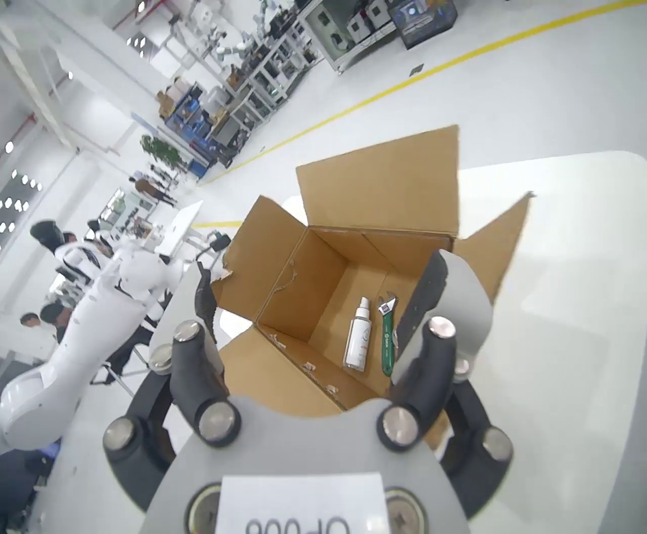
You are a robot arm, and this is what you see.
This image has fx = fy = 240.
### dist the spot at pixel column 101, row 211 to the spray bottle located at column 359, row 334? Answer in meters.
about 7.77 meters

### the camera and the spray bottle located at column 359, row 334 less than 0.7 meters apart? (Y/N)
Y

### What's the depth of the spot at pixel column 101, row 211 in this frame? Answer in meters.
about 5.84 meters

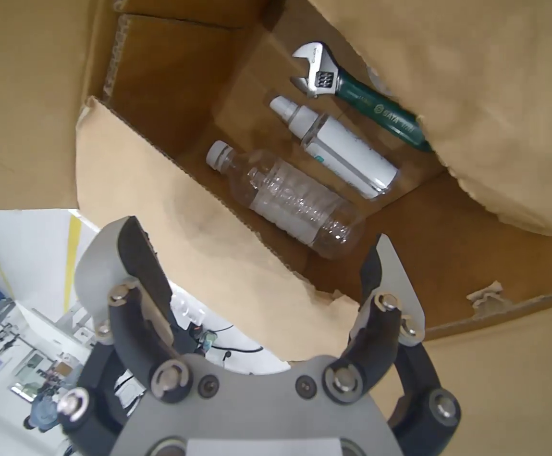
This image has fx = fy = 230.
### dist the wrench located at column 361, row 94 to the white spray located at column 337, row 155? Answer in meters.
about 0.06 meters

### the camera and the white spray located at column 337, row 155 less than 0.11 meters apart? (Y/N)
N

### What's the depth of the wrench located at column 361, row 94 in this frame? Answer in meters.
about 0.21 meters

